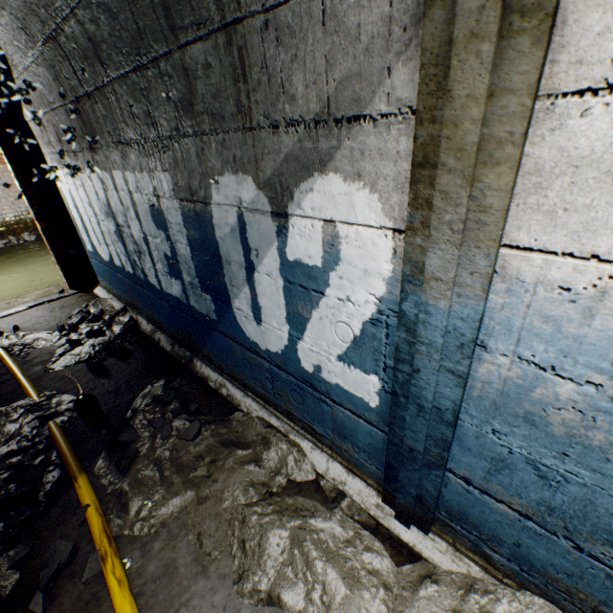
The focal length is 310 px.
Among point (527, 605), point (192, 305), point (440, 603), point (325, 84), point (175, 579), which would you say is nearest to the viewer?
point (325, 84)

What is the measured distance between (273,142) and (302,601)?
6.61ft

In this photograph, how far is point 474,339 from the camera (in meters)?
0.95

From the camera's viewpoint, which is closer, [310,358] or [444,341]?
[444,341]

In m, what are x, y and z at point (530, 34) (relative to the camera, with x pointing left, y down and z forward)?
(-0.45, -0.54, 0.61)

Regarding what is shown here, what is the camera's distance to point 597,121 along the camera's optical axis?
0.62 m

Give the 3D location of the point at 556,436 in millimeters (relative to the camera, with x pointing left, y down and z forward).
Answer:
(-764, 397, 938)

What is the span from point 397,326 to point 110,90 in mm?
2278

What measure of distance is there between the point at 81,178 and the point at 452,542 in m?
4.19

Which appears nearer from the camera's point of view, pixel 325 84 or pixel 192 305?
pixel 325 84

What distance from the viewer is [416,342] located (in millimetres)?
1073

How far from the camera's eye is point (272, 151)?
1248 millimetres

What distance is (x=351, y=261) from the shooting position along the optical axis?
47.3 inches

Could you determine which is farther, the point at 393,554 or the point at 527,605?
the point at 393,554

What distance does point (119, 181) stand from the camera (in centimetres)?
248

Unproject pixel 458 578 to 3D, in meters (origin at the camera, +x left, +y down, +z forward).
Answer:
(-0.69, 1.24, 1.40)

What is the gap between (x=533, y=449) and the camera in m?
1.00

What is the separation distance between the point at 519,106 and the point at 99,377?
3542mm

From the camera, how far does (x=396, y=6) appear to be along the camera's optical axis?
2.52 feet

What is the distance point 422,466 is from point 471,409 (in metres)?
0.42

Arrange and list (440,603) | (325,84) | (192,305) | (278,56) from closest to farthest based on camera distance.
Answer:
(325,84)
(278,56)
(440,603)
(192,305)

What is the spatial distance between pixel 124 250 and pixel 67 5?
75.0 inches

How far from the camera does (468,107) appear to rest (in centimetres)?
71
